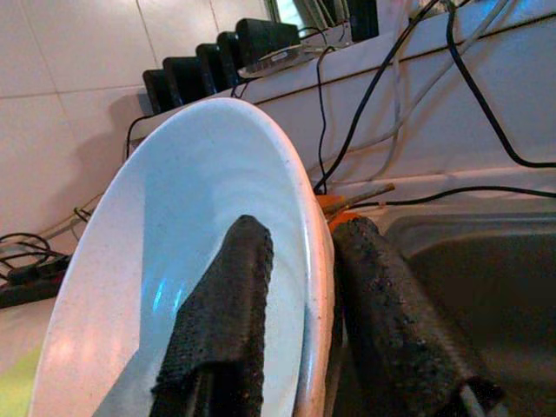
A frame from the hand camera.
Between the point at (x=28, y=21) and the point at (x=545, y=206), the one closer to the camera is the point at (x=545, y=206).
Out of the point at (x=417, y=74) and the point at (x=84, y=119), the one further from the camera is the point at (x=84, y=119).
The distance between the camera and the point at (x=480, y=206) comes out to 428 millimeters.
